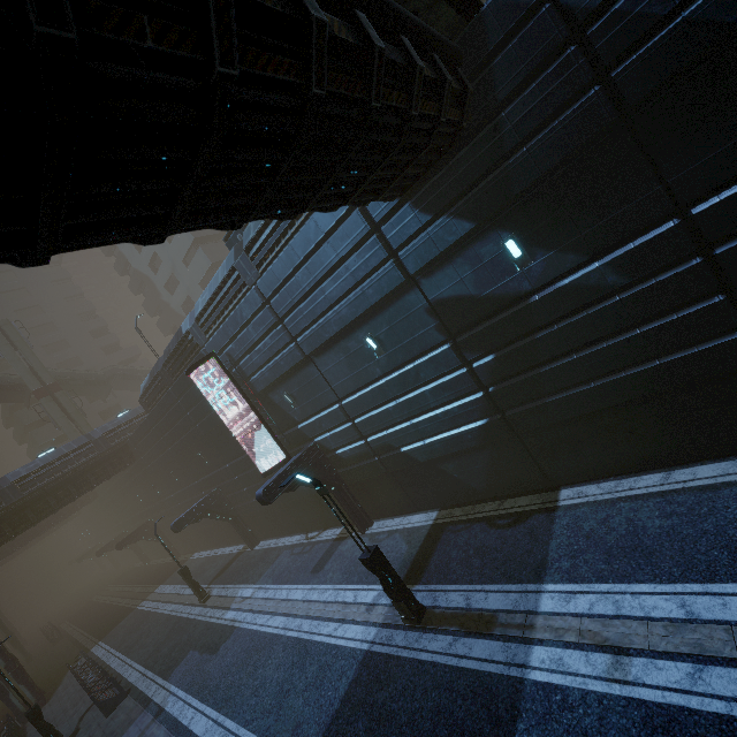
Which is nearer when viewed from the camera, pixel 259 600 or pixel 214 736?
pixel 214 736

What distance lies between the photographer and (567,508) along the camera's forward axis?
11.0m

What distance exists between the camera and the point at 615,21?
22.7 ft

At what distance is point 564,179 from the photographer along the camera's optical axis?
27.9 ft

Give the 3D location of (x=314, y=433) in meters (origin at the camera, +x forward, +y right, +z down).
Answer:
(17.19, -2.50, 3.03)

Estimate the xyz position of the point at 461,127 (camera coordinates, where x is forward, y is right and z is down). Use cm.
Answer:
(826, 208, -541)

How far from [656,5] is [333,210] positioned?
6792mm

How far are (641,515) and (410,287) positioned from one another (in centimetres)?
870

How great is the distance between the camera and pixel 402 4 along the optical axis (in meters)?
6.61

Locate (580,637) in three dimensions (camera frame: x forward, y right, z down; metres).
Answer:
(7.58, 4.37, 5.53)

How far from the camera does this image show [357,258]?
1199cm

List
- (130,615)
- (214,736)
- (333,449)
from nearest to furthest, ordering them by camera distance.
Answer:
(214,736) → (333,449) → (130,615)

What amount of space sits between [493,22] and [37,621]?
3614 inches

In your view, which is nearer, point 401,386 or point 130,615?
point 401,386

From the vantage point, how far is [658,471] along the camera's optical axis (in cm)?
1012

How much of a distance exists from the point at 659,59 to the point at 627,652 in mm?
11079

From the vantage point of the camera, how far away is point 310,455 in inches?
667

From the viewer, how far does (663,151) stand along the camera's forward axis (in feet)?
24.5

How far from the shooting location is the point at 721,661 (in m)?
6.00

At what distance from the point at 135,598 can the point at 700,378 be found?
144 feet

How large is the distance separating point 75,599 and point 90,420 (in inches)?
1152

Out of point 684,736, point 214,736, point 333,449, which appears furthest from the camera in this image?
point 333,449

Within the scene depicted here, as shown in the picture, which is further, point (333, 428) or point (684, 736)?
point (333, 428)
